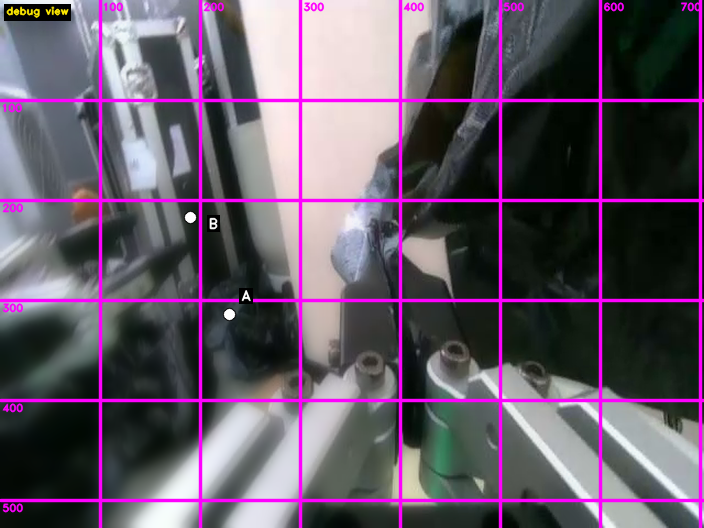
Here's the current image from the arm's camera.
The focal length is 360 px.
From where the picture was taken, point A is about 116.4 cm away.
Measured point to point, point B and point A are 25.9 cm apart.
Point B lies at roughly 111.8 cm from the camera.
